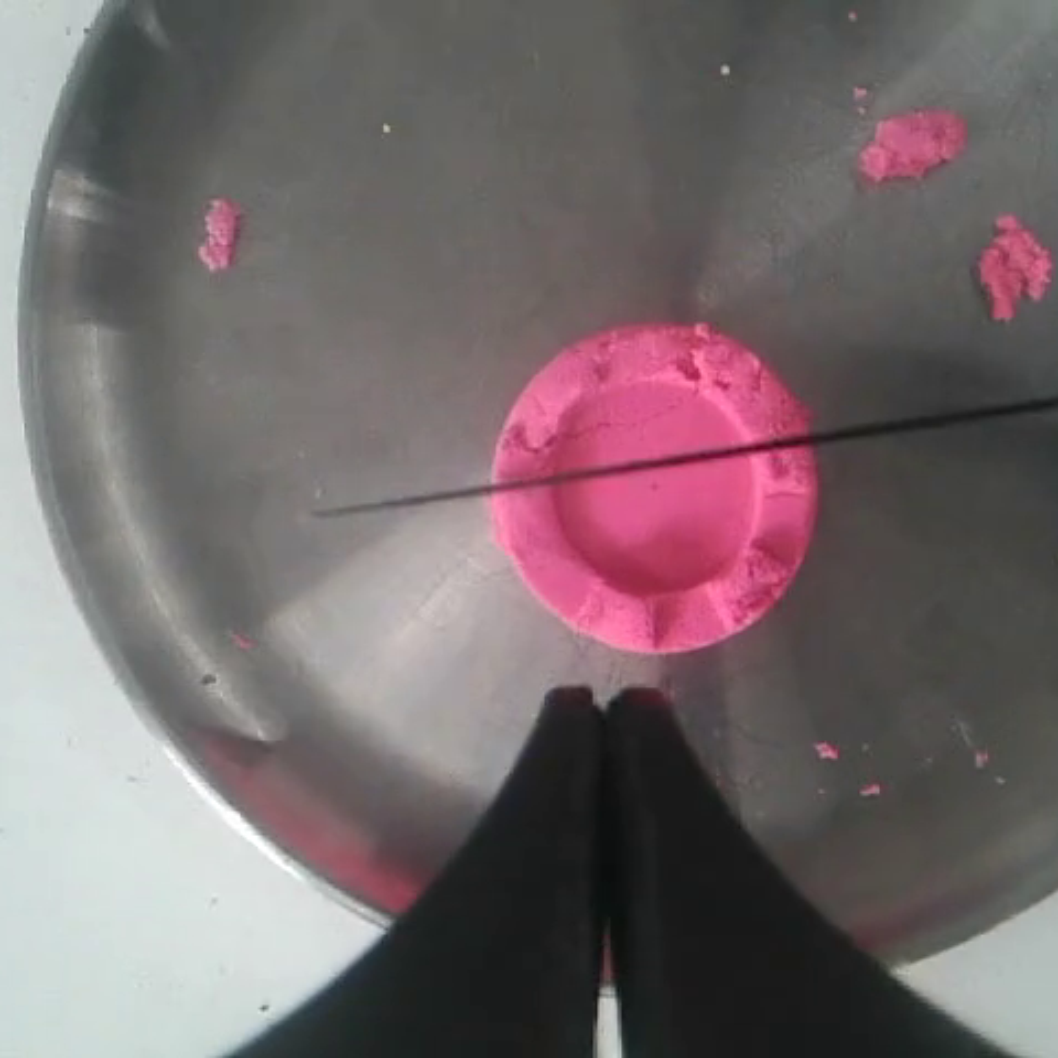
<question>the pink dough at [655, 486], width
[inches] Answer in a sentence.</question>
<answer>The estimated width of the pink dough at [655, 486] is 2.5 inches.</answer>
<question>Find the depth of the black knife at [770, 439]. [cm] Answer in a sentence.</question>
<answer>In camera coordinates, the black knife at [770, 439] has a depth of 20.0 centimetres.</answer>
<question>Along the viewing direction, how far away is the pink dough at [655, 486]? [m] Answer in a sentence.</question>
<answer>The pink dough at [655, 486] has a depth from the camera of 0.204 metres.</answer>
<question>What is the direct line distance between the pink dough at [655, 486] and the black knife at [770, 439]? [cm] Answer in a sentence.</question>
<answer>The distance of the pink dough at [655, 486] from the black knife at [770, 439] is about 2.3 centimetres.</answer>
